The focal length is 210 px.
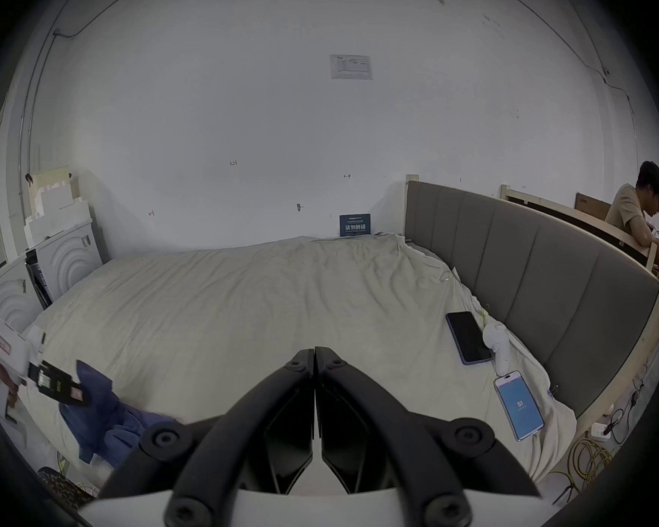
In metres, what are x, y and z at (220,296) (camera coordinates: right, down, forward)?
(-0.365, 0.113, 0.651)

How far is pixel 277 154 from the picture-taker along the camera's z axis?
101.0cm

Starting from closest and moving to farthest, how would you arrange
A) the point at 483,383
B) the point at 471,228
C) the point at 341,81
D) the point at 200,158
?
1. the point at 483,383
2. the point at 471,228
3. the point at 341,81
4. the point at 200,158

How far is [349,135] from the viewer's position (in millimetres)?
1003

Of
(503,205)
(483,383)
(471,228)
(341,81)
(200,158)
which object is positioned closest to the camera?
(483,383)

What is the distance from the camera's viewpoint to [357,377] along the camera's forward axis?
77 mm

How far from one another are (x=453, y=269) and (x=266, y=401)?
0.758 meters

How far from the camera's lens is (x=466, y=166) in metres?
1.101

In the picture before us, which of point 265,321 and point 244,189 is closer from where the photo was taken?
point 265,321

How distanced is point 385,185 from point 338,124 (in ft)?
1.387

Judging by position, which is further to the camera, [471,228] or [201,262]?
[201,262]

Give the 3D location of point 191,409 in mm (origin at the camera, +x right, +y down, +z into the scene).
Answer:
(-264, 290, 296)

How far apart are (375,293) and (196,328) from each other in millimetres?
534

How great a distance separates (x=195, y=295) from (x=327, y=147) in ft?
3.083

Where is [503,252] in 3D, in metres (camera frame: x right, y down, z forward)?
(0.448, -0.025, 0.433)

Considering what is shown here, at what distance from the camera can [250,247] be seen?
1082 millimetres

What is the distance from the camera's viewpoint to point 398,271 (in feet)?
2.422

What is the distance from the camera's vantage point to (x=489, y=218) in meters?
0.479

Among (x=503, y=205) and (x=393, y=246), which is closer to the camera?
(x=503, y=205)

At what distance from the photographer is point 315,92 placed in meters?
0.883

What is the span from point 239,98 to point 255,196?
0.571 meters

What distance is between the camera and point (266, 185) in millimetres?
1073

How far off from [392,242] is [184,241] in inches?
48.41
